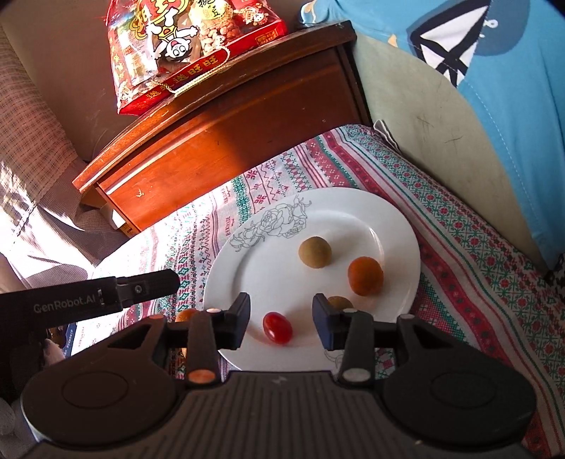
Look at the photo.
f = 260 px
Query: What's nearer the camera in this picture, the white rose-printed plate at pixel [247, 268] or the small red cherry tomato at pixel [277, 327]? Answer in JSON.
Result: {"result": "small red cherry tomato"}
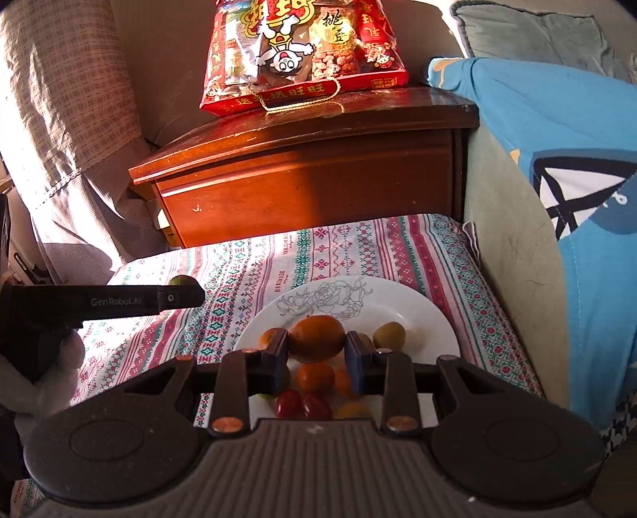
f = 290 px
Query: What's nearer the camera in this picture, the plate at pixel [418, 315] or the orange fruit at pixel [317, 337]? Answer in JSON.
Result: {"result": "orange fruit"}
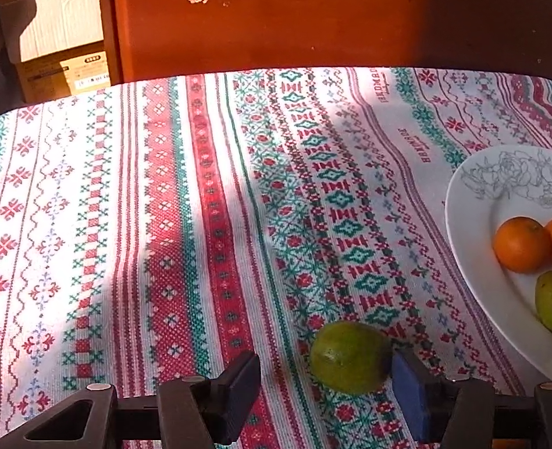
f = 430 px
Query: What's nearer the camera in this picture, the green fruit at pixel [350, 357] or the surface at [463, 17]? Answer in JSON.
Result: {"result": "green fruit at pixel [350, 357]"}
